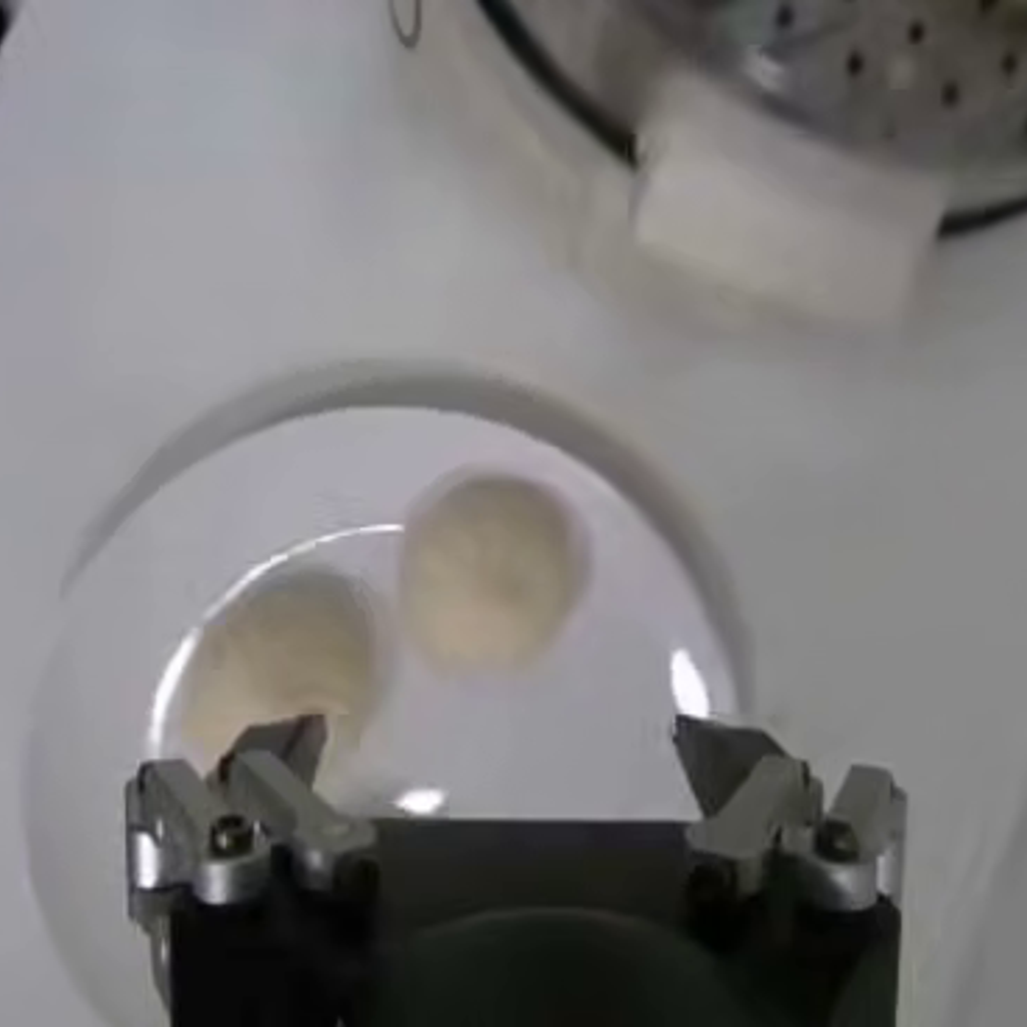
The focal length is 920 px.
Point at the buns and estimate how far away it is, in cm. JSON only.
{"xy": [495, 565], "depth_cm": 38.7}
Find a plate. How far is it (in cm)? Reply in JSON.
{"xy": [115, 671], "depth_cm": 37.0}
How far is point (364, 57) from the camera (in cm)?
39.2
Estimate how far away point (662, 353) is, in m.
0.404
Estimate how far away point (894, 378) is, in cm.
41.8
